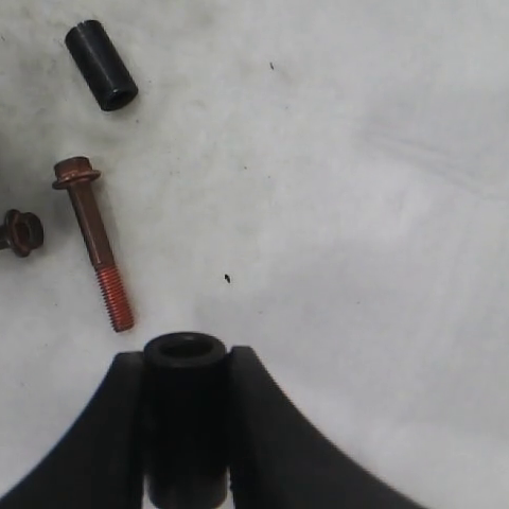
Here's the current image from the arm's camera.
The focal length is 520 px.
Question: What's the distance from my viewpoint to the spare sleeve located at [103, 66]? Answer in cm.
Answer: 20.5 centimeters

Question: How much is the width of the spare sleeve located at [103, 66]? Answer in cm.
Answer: 1.6 centimeters

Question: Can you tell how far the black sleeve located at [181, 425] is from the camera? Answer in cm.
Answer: 10.1 centimeters

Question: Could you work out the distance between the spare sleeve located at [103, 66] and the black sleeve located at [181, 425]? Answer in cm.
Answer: 14.9 centimeters

